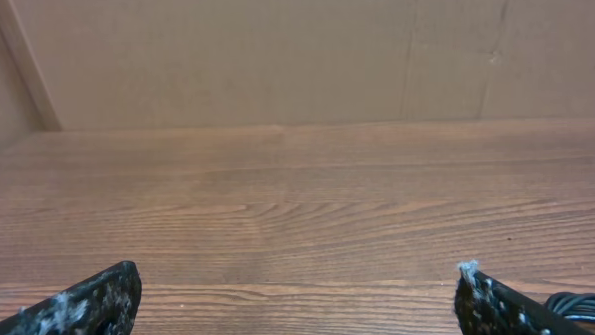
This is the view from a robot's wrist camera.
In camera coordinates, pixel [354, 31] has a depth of 53.8 cm.
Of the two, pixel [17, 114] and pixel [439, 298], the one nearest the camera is pixel [439, 298].
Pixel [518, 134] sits 53.6 cm from the camera.
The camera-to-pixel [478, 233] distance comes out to 34.1 cm.
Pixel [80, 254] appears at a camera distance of 34.6 cm.
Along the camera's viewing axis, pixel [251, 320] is 26.9 cm out.
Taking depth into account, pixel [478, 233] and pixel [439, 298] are 10.5 cm apart.
